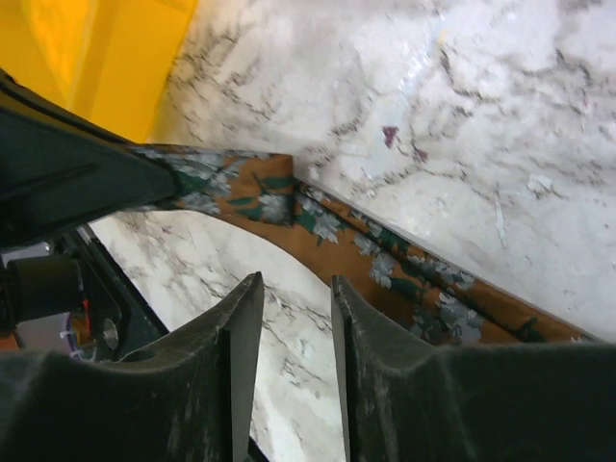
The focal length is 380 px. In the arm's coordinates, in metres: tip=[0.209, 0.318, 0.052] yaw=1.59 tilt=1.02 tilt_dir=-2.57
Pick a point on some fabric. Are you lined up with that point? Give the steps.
Fabric: at (248, 190)
Spot straight below the gripper: (348, 271)
Offset right in the image ≈ -0.040 m
Offset up in the image ≈ 0.040 m
Image right, in the arm's axes = (cos(yaw), sin(yaw)) = (cos(1.59), sin(1.59)) = (-0.019, 1.000)
Image up, in the arm's axes = (-sin(yaw), cos(yaw)) = (-1.000, -0.019)
Move = offset right × image right + offset up × image up = -0.040 × (-0.019, 1.000) + 0.040 × (-1.000, -0.019) = (-0.039, -0.041) m
New position = tip + move = (0.209, 0.318) + (-0.039, -0.041) = (0.170, 0.277) m
Distance to move = √((-0.039)² + (-0.041)²) = 0.057 m
Lined up (within 0.02 m)? 0.057 ≥ 0.02, so no
